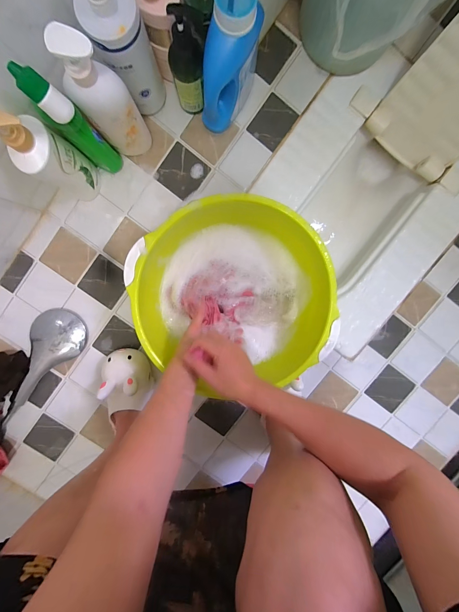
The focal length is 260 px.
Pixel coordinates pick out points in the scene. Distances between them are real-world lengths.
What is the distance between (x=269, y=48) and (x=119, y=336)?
27.85 inches

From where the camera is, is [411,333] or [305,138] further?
[411,333]

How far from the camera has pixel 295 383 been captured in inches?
22.01

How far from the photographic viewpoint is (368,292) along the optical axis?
0.620 m

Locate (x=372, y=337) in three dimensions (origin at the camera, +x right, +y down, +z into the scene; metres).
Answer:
(0.348, 0.076, 0.630)

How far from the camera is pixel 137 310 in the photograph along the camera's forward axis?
0.463 metres

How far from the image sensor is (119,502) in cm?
27.9

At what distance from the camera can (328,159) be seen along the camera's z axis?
584 millimetres

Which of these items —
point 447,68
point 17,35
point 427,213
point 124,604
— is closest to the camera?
point 124,604

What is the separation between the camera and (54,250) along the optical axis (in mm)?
586

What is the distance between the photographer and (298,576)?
18.9 centimetres

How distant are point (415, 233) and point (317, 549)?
656 millimetres

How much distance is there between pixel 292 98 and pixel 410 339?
24.18 inches

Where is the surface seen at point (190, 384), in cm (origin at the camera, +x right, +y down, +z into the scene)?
(-6.4, 13.0, 42.5)

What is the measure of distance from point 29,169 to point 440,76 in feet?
2.449

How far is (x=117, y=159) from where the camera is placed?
0.544m

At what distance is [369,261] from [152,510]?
633 millimetres

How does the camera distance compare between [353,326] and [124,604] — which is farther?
[353,326]

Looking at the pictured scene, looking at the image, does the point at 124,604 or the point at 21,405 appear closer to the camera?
the point at 124,604

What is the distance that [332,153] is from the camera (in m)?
0.583

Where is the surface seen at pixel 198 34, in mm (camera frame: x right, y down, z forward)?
(-52, -465, 442)

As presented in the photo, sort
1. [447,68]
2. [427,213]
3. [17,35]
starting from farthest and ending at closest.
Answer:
1. [427,213]
2. [447,68]
3. [17,35]

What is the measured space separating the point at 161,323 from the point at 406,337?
1.914 ft
